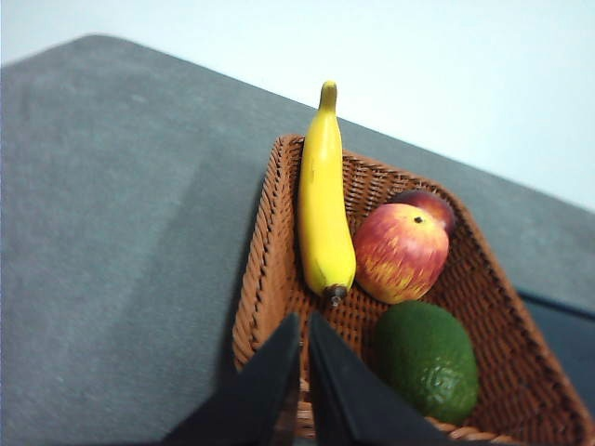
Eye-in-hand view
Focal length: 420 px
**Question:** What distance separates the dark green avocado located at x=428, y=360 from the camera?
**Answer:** 22.5 cm

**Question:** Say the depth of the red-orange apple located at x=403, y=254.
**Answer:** 29.7 cm

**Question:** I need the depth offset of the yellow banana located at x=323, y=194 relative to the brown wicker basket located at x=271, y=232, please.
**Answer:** 8.0 cm

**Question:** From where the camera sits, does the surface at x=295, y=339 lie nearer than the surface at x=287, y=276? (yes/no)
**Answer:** yes

